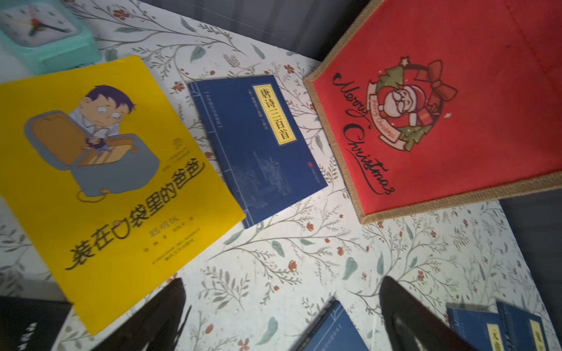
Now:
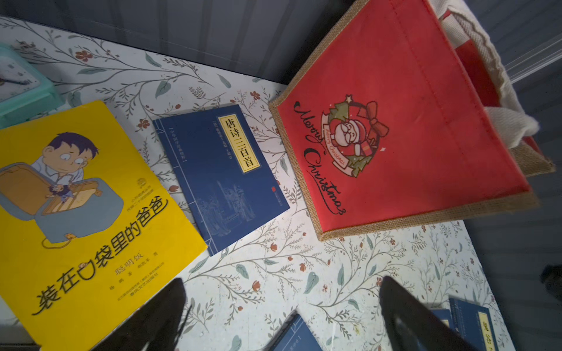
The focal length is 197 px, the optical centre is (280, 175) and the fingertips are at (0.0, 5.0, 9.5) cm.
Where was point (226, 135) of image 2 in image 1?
[261, 105]
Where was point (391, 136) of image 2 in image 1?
[460, 98]
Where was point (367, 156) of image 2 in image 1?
[425, 126]
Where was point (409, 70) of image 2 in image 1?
[492, 16]
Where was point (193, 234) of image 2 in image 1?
[231, 201]
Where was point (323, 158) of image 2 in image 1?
[367, 134]
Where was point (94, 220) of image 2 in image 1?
[129, 177]
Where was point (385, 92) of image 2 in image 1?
[455, 47]
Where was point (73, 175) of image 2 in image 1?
[110, 129]
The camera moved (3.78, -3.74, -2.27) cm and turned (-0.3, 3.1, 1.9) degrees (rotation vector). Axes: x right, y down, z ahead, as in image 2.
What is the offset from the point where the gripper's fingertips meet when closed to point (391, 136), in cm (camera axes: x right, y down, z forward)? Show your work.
In image 1: (460, 98)
Lens distortion: small
Corrected for the turn = (460, 98) rotated by (0.3, -3.1, -1.9) degrees = (439, 95)
Shift in x = 439 - 391 = 48 px
Pixels from centre = 439 - 280 = 159 px
Depth = (focal length × move right - pixels from centre × move ahead) / shift = (197 × 3.78 - 159 × (-2.27)) / 48 = (744.66 - (-360.93)) / 48 = 1105.59 / 48 = 23.0 cm
Right of the camera ≈ 13.0 cm
Down from the camera ≈ -4.2 cm
Offset = (right, down, depth) - fingertips = (13.0, -4.2, 23.0) - (0.0, 5.0, 9.5) = (13.0, -9.2, 13.5) cm
Between the fingers? no
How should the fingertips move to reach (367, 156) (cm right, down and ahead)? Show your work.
In image 1: (425, 126)
Lens distortion: small
Corrected for the turn = (425, 126) rotated by (0.3, -3.1, -1.9) degrees = (408, 122)
Shift in x = 408 - 367 = 41 px
Pixels from centre = 408 - 280 = 128 px
Depth = (focal length × move right - pixels from centre × move ahead) / shift = (197 × 3.78 - 128 × (-2.27)) / 41 = (744.66 - (-290.56)) / 41 = 1035.22 / 41 = 25.2 cm
Right of the camera ≈ 11.1 cm
Down from the camera ≈ -2.2 cm
Offset = (right, down, depth) - fingertips = (11.1, -2.2, 25.2) - (0.0, 5.0, 9.5) = (11.1, -7.2, 15.7) cm
Between the fingers? no
